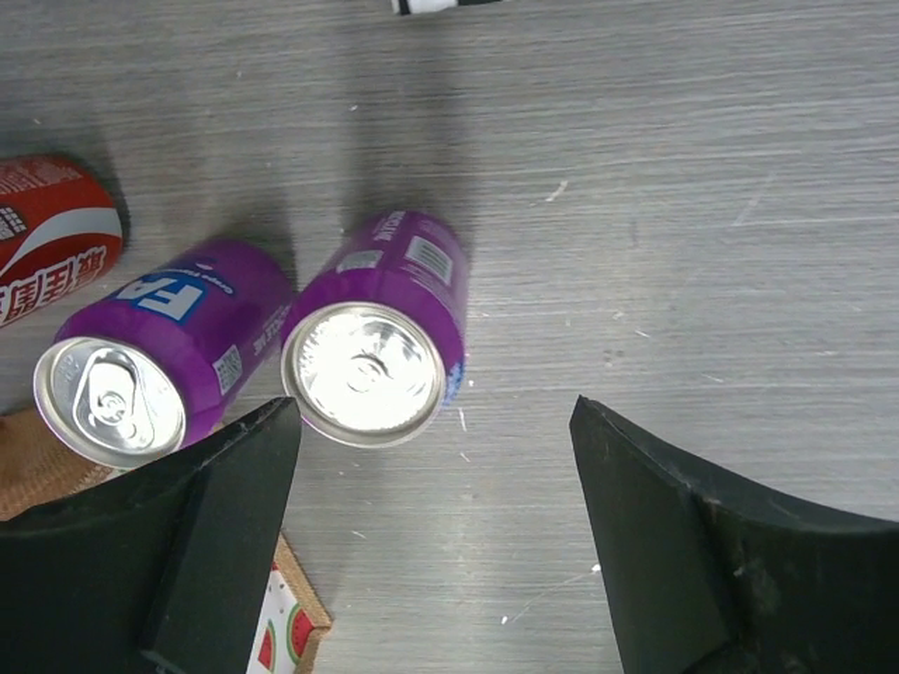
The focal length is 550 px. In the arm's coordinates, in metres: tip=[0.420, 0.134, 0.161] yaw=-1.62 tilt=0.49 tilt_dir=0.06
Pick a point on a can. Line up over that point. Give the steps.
Can: pixel (372, 354)
Where the gripper would land: (440, 362)
Gap right in the picture ≈ -0.022 m
Gap up in the picture ≈ 0.002 m
Picture right, in the arm's axes = (cos(yaw), sin(yaw)) = (cos(-1.62), sin(-1.62)) = (-0.049, -0.999)
Picture up, in the arm's axes = (-sin(yaw), cos(yaw)) = (0.999, -0.049)
Move = gap right × picture right + gap up × picture up = -0.022 × (-0.049, -0.999) + 0.002 × (0.999, -0.049) = (0.003, 0.022) m
New position = tip + move = (0.420, 0.134) + (0.003, 0.022) = (0.423, 0.156) m
Distance to move = √(0.003² + 0.022²) = 0.022 m
Already lined up (within 0.02 m)? 0.022 ≥ 0.02, so no
